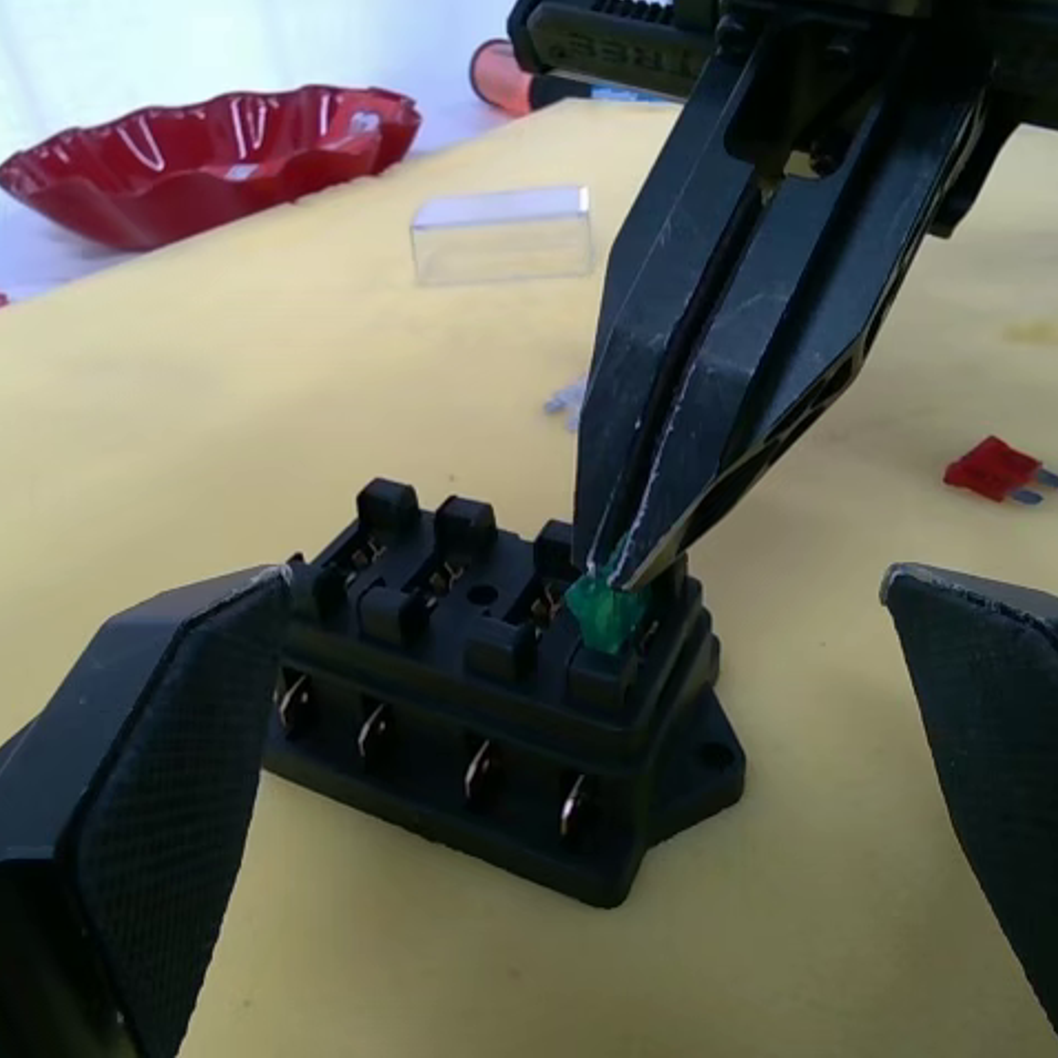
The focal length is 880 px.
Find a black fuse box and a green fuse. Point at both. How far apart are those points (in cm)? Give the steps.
Black fuse box: pixel (483, 704), depth ≈ 12.6 cm
Green fuse: pixel (603, 616), depth ≈ 11.7 cm
Gap across the image ≈ 2.1 cm
Depth gap = 12.6 - 11.7 = 0.9 cm
Distance = √(gap across the image² + depth gap²) = √(2.1² + 0.9²) = 2.3 cm
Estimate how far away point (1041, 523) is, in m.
0.179
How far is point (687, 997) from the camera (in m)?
0.109
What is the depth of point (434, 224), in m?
0.321
